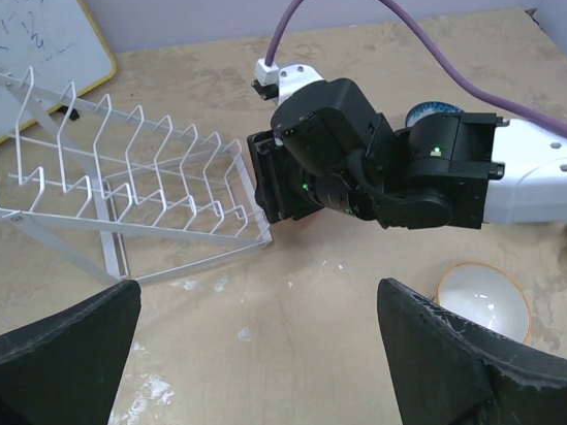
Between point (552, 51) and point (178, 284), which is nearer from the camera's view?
point (178, 284)

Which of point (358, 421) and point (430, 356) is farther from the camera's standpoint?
point (358, 421)

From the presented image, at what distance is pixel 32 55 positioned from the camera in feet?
1.80

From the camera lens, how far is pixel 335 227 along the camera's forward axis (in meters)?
0.55

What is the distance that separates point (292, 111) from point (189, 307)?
285mm

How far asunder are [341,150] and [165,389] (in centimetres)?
32.2

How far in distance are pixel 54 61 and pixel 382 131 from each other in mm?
501

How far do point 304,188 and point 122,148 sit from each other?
0.33 m

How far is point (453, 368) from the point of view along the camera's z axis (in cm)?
8.3

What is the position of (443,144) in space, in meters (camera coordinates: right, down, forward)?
(0.113, -0.048, 0.286)

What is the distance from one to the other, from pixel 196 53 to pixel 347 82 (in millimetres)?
497

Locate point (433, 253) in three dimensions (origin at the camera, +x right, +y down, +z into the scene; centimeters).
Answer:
(20.6, 5.6, 55.1)

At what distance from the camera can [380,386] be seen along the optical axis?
17.90 inches

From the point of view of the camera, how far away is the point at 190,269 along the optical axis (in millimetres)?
502

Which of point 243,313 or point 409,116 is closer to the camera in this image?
point 243,313

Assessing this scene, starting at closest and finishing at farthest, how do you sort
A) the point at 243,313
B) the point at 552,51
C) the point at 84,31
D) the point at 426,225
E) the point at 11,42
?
the point at 426,225 < the point at 243,313 < the point at 11,42 < the point at 84,31 < the point at 552,51

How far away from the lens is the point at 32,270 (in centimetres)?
47.9

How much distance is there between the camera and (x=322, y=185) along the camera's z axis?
351mm

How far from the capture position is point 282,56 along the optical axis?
72.2 cm

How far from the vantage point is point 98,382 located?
0.11 m

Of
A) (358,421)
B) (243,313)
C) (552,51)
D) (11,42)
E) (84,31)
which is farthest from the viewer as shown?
(552,51)

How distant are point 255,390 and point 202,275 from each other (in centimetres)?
15.0

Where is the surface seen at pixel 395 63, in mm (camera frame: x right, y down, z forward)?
(205, -274, 743)
